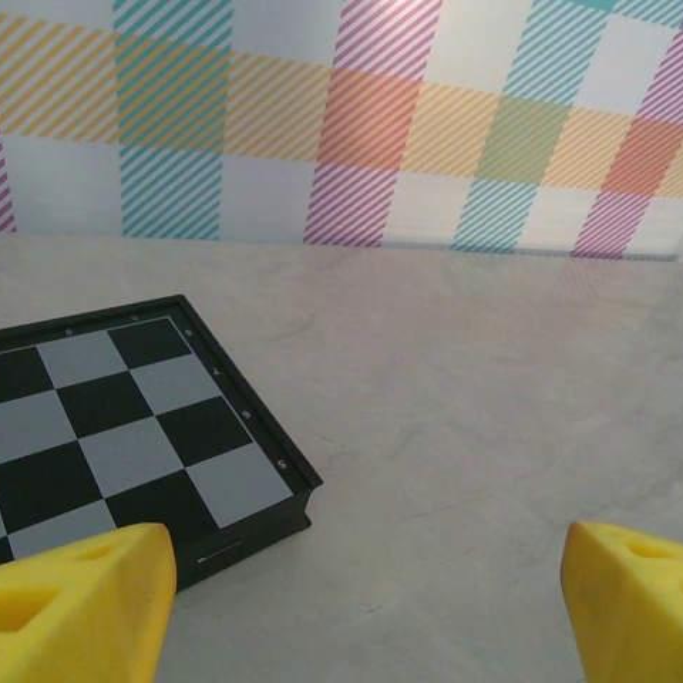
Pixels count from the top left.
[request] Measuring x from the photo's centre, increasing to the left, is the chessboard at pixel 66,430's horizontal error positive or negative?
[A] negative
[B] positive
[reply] B
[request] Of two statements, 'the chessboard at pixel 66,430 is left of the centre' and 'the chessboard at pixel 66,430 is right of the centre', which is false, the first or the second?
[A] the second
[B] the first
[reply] A
